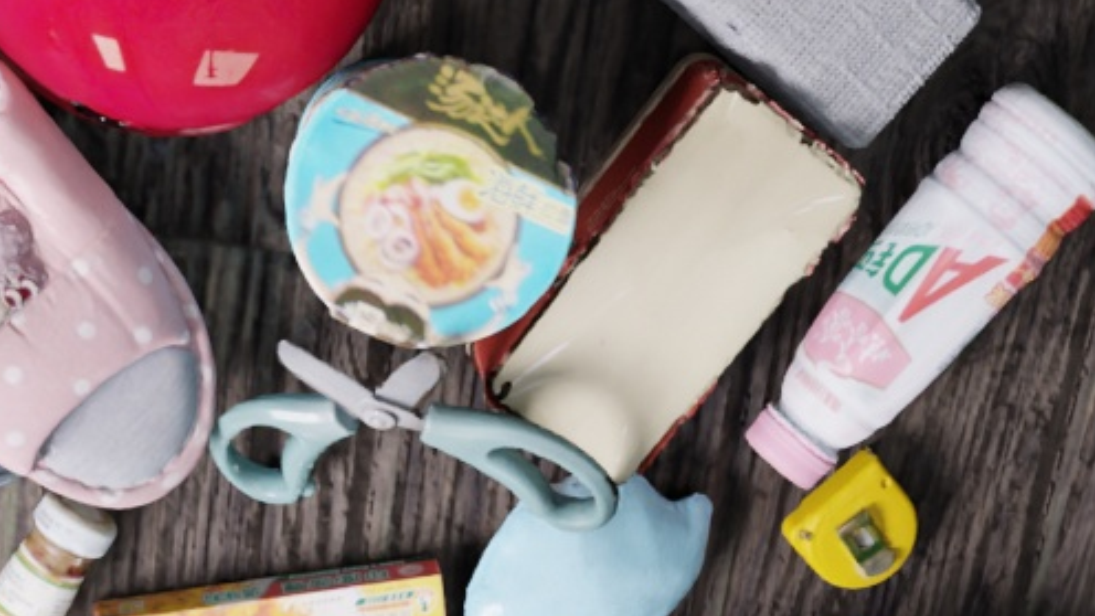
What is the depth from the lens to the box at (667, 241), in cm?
84.5
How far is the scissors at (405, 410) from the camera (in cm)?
85.0
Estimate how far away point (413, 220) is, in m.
0.752
